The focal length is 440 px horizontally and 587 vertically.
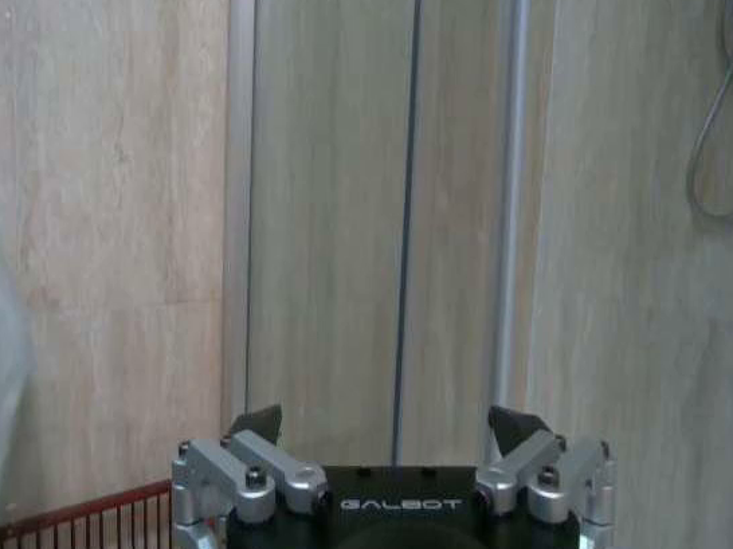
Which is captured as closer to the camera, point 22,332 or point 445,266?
point 22,332

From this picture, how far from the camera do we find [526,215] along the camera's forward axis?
1120 millimetres

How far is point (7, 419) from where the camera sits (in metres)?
0.548

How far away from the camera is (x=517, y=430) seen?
176mm

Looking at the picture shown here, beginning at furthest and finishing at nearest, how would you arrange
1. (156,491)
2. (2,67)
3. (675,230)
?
(675,230) > (156,491) > (2,67)

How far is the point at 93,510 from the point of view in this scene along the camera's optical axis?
60.0 centimetres

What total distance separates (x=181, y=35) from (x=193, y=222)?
0.659ft

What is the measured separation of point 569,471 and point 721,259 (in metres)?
0.962

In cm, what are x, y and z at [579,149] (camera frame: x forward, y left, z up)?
(107.1, -52.2, 23.1)

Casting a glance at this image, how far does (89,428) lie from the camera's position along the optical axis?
0.602 m

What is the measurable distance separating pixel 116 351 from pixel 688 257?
3.495ft

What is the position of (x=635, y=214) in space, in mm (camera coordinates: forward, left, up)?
(977, -603, 102)

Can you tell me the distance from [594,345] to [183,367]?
90.9cm

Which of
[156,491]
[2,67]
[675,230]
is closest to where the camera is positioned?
[2,67]

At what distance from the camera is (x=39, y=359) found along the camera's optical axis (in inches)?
22.12

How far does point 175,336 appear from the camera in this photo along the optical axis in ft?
2.154

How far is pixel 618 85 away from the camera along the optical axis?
39.63 inches

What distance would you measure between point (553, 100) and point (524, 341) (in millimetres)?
477

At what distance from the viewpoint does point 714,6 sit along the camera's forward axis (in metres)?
0.865

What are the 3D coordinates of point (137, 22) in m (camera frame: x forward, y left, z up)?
(0.590, 0.312, 0.259)

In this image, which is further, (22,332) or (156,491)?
(156,491)

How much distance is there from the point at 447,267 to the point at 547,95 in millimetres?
459

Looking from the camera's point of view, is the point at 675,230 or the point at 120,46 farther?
the point at 675,230
